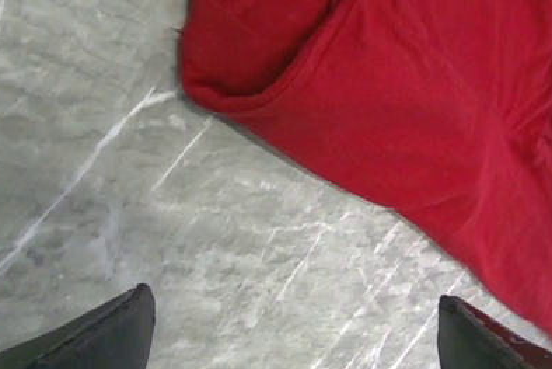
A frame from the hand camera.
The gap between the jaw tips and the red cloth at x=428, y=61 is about 190 millimetres.
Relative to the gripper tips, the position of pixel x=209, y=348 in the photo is lower.
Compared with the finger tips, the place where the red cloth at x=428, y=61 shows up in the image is higher.
